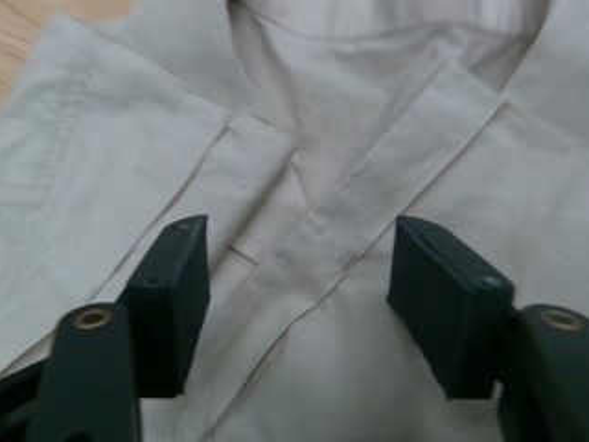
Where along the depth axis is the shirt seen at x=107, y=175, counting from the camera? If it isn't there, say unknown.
About 13.8 cm.
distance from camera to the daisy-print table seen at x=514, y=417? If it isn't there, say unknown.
unknown
